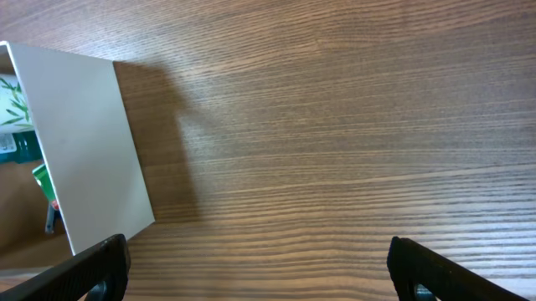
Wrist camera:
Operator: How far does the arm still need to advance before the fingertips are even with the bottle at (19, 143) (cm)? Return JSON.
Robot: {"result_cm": 19.1}
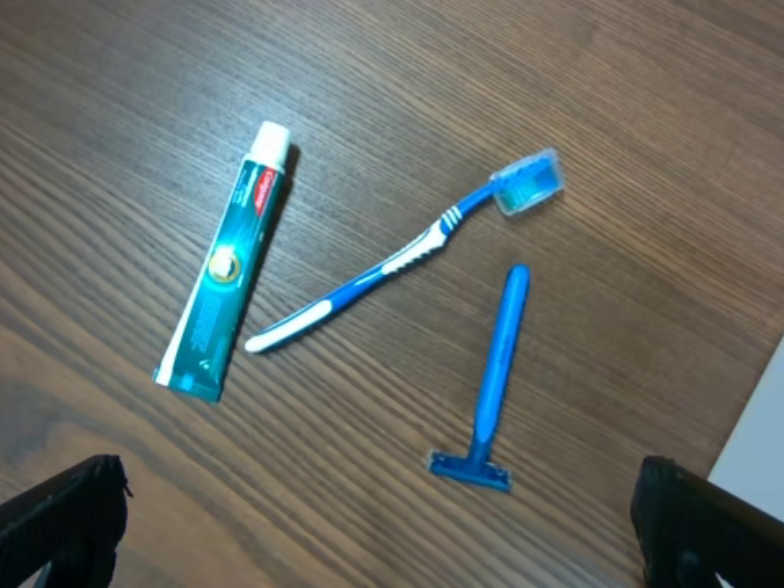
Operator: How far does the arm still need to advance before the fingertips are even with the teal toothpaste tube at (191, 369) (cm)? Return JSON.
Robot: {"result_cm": 15.5}
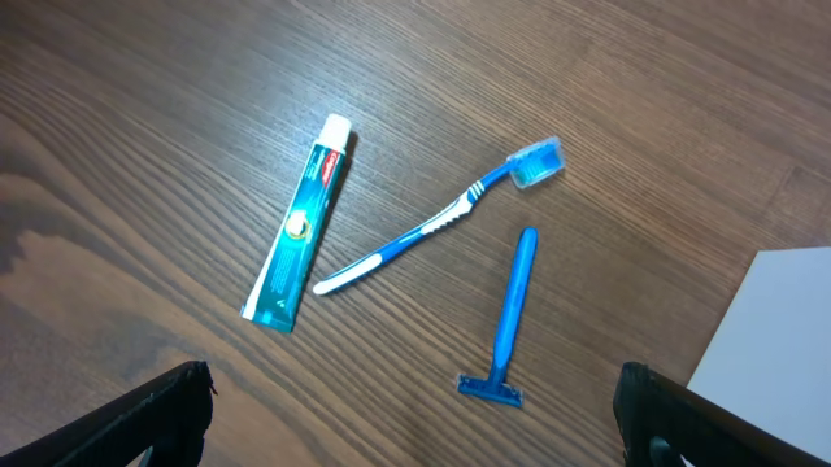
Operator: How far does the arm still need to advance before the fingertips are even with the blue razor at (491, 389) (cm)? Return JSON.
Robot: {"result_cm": 12.3}
